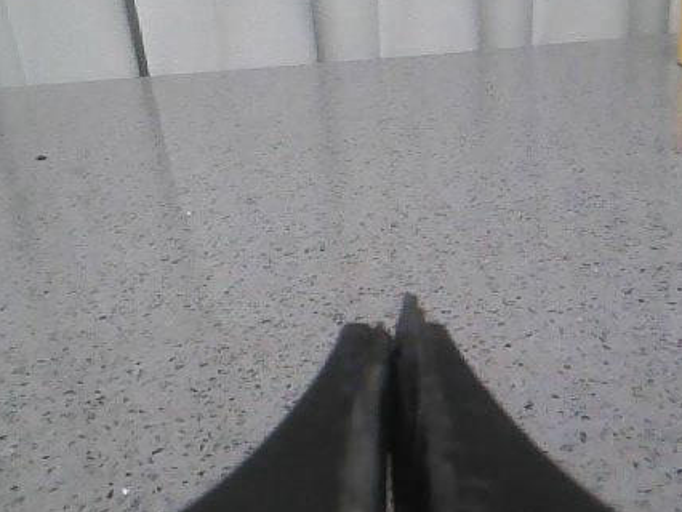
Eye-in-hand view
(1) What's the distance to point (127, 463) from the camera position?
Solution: I'd estimate 9.7 in.
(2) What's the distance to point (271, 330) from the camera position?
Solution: I'd estimate 11.9 in.
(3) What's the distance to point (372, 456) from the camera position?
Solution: I'd estimate 3.3 in.
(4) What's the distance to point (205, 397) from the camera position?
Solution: I'd estimate 10.6 in.
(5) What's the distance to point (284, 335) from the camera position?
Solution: I'd estimate 11.8 in.
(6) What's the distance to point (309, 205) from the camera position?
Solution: I'd estimate 16.1 in.
